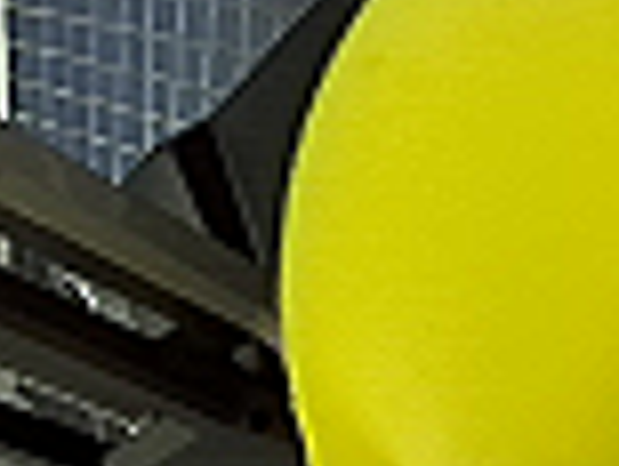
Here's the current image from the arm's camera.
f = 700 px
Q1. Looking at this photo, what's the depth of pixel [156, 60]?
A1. 93.9 centimetres

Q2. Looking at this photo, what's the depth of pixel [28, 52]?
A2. 110.9 centimetres

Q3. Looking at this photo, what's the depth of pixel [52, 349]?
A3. 25.2 centimetres

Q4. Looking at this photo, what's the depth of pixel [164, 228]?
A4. 29.2 centimetres

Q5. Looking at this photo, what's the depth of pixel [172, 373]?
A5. 27.9 centimetres

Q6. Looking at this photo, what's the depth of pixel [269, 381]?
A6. 30.1 centimetres

